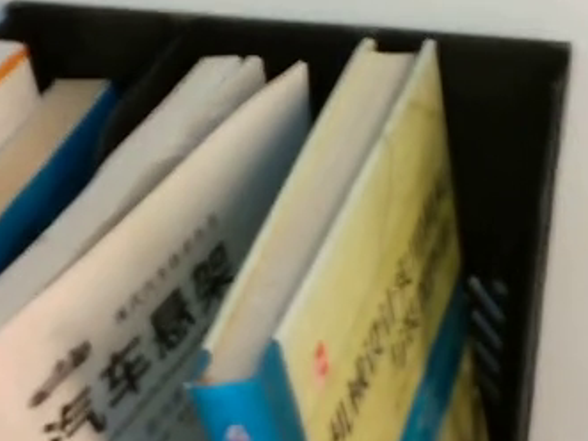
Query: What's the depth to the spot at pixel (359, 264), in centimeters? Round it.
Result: 36 cm
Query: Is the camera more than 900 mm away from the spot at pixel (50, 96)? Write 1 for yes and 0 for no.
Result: 0
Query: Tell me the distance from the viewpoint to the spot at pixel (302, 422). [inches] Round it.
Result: 13 in
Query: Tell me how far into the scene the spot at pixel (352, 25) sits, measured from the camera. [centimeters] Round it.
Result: 45 cm
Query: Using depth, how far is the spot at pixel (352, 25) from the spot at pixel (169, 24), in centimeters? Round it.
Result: 8 cm
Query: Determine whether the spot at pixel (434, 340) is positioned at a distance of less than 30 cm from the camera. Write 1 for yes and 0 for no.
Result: 0
